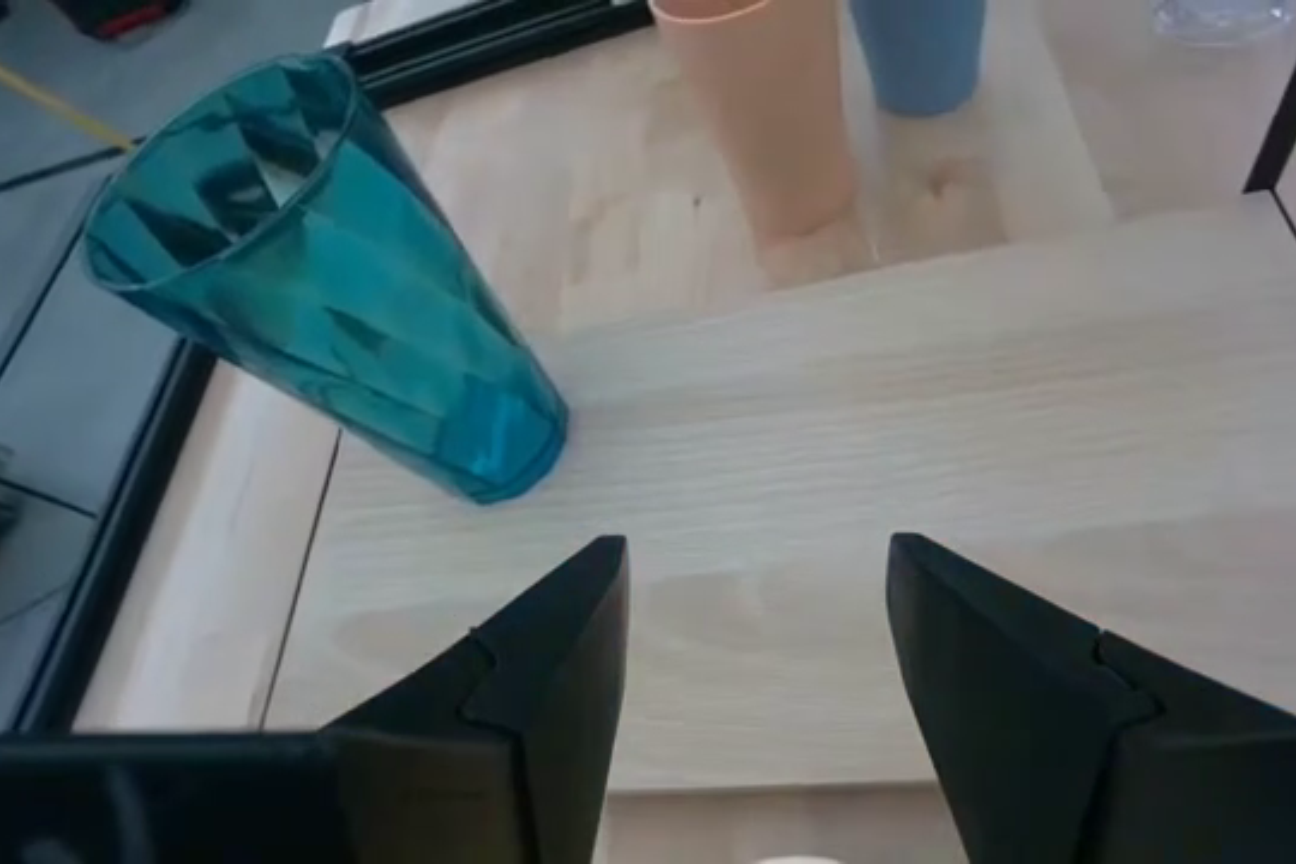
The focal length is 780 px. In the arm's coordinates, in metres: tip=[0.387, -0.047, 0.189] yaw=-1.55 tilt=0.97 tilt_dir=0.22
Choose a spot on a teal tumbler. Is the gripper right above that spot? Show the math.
Teal tumbler: pixel (270, 236)
Where the gripper would land: (869, 777)
Error right in the image ≈ -0.117 m
Error up in the image ≈ 0.102 m
Image right, in the arm's axes = (cos(yaw), sin(yaw)) = (cos(-1.55), sin(-1.55)) = (0.021, -1.000)
Image up, in the arm's axes = (-sin(yaw), cos(yaw)) = (1.000, 0.021)
Move = error right · image right + error up · image up = -0.117 · (0.021, -1.000) + 0.102 · (1.000, 0.021) = (0.100, 0.119) m
Target = tip + move = (0.387, -0.047) + (0.100, 0.119) = (0.487, 0.072) m
Distance to move = √(0.100² + 0.119²) = 0.155 m
Lined up (within 0.02 m)? 0.155 ≥ 0.02, so no
